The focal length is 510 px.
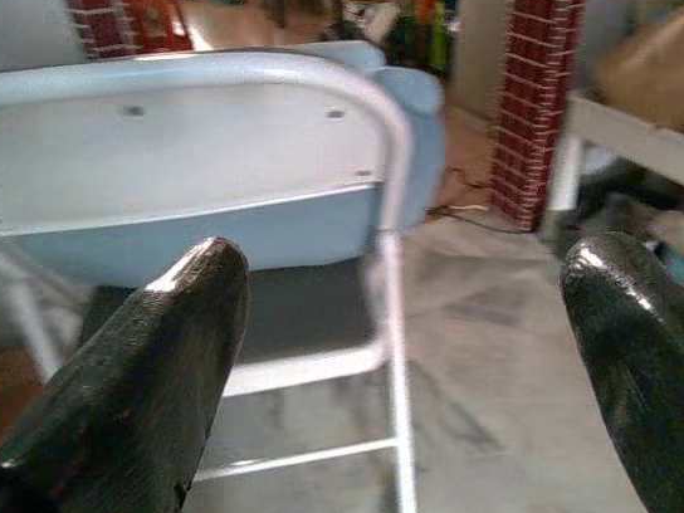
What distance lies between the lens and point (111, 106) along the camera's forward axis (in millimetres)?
368

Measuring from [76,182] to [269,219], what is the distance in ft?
0.653

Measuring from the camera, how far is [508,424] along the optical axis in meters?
0.941

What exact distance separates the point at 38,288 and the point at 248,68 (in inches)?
16.23

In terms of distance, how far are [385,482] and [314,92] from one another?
2.373ft

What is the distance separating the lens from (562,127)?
128.3 centimetres

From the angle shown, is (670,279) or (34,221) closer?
(670,279)

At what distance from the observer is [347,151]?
45.7 centimetres

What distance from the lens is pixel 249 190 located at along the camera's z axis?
19.02 inches

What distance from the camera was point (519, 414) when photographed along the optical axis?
0.954 meters

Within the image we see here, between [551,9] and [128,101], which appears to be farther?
[551,9]

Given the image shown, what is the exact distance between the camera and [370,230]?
0.619m

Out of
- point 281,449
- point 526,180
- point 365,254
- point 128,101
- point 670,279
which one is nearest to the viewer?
point 670,279

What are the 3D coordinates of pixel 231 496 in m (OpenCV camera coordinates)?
(-0.189, 0.414, 0.896)

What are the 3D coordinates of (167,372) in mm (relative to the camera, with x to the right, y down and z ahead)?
(-23, 15, 68)

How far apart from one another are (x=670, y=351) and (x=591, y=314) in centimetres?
2.0

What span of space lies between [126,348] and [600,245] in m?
0.078

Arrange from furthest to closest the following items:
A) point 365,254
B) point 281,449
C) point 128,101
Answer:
point 281,449 > point 365,254 > point 128,101

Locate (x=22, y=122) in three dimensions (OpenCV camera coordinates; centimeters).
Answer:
(-23.2, -9.7, 37.2)

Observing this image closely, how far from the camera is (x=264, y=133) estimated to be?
0.415 metres

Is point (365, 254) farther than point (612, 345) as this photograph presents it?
Yes

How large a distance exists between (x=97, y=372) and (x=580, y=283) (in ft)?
0.257

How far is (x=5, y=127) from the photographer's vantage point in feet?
1.229
